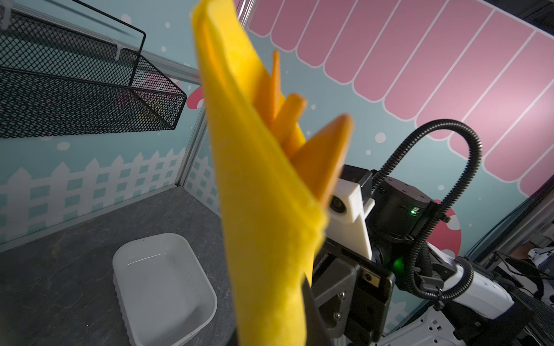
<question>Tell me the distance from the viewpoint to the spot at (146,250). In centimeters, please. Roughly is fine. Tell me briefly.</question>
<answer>The spot at (146,250) lies at roughly 50 centimetres from the camera.</answer>
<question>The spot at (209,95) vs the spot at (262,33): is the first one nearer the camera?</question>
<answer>Yes</answer>
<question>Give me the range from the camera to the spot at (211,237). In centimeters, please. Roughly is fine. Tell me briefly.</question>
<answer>The spot at (211,237) appears at a camera distance of 68 centimetres.</answer>
